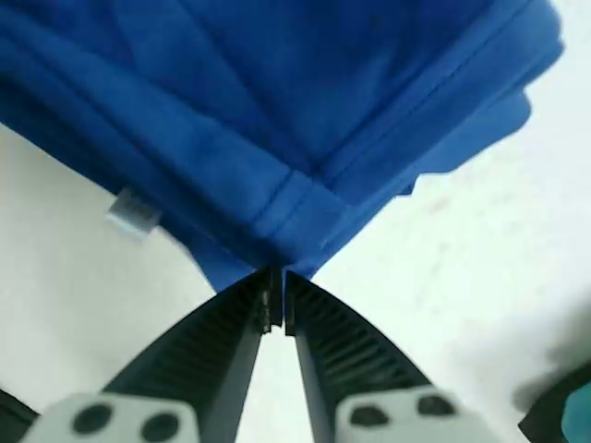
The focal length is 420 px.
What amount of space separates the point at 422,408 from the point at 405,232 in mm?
114

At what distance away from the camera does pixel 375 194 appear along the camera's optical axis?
14.5 cm

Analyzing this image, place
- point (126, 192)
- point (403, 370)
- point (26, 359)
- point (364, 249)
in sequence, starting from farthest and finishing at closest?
point (26, 359)
point (364, 249)
point (126, 192)
point (403, 370)

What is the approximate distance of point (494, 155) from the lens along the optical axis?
166 mm

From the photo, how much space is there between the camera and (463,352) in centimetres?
21.5

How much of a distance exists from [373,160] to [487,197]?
0.06 metres

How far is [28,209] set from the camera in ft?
0.61

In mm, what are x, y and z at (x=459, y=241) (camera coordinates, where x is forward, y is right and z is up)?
(185, 69, -9)

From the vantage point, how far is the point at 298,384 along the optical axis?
0.23m

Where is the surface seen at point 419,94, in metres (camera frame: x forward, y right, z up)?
(0.131, 0.036, 0.040)

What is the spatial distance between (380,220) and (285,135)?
0.200ft

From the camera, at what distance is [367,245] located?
18.8 centimetres

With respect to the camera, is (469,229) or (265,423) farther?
(265,423)

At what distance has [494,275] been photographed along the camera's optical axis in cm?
19.3

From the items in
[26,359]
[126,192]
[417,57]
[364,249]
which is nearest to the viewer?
[417,57]

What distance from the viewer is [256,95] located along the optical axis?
0.14 meters

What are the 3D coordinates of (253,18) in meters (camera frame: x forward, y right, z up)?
(0.133, -0.016, 0.065)

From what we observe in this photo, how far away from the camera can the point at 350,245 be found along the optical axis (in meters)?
0.19

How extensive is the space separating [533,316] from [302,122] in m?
0.15

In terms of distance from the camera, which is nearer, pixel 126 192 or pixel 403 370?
pixel 403 370

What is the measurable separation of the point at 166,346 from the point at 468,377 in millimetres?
184

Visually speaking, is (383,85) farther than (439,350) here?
No

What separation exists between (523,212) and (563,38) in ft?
0.22
